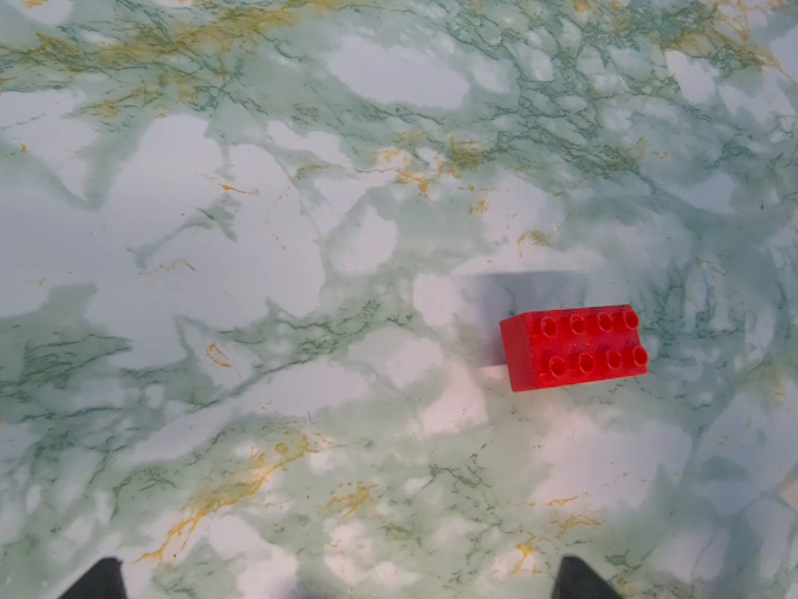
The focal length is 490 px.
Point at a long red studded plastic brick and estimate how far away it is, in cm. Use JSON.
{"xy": [573, 349], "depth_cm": 22.0}
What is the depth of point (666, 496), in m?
0.266
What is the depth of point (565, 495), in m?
0.245
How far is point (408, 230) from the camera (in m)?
0.251
